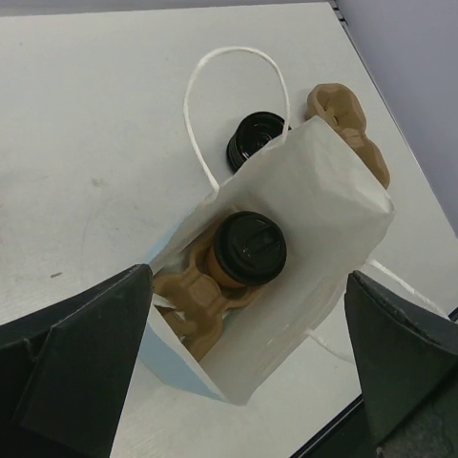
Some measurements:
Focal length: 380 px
jaw tips to the cardboard carrier at (193, 298) forward along the tool axis: 140 mm
estimated depth of the open blue bag at (330, 215): 386 mm
fingertips to the lidded coffee at (250, 250) along approach axis: 170 mm
side shift to align with the open blue bag at (330, 215): Right by 75 mm
